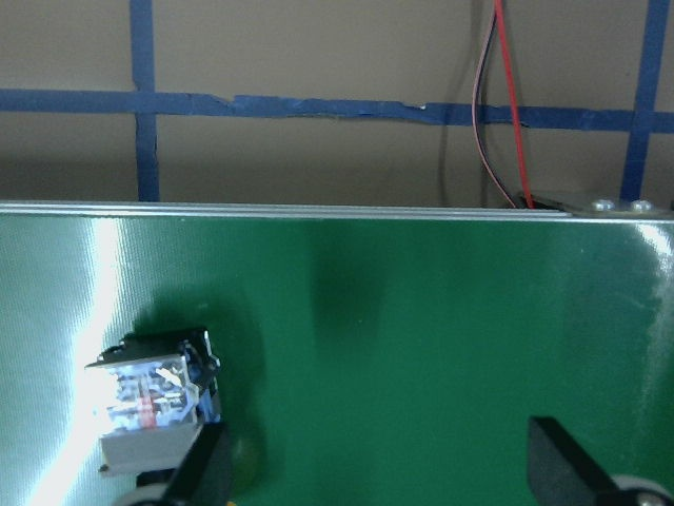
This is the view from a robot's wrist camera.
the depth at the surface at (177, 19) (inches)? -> 8.7 in.
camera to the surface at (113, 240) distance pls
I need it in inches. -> 6.8 in.
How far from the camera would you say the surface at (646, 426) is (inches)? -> 7.7 in.
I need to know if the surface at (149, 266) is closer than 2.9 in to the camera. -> Nope.
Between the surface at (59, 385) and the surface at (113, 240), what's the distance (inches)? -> 2.4 in.
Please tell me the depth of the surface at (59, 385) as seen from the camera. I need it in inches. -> 7.3 in.
